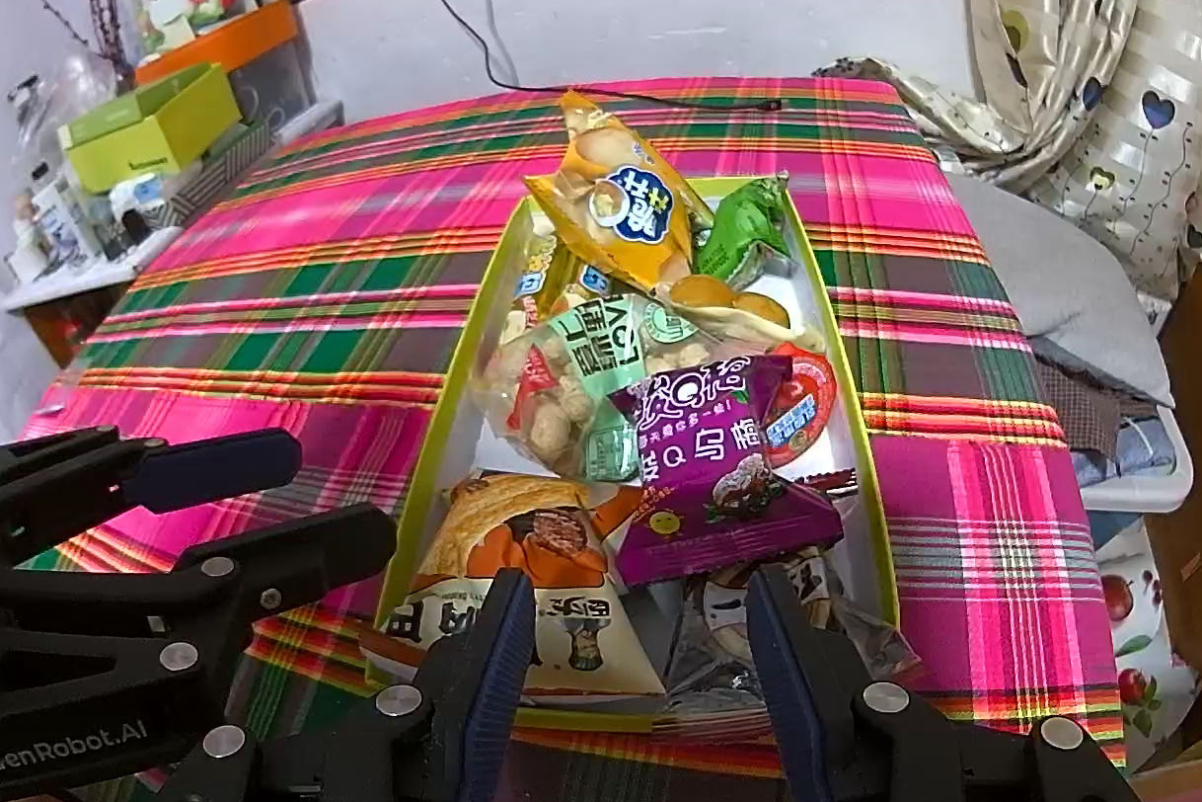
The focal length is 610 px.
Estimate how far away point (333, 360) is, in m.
0.316
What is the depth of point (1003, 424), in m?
0.225
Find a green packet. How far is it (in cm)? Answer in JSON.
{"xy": [746, 244], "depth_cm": 27.0}
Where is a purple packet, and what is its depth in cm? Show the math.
Pixel: (713, 508)
Opposite edges: (691, 368), (732, 563)
Apparent size = sqrt((732 - 691)^2 + (563 - 368)^2) = 199 px
Real size ≈ 5.8 cm
Distance = focal length * real size / apparent size = 610 * 5.8 / 199 = 17.8 cm
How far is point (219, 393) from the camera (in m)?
0.313
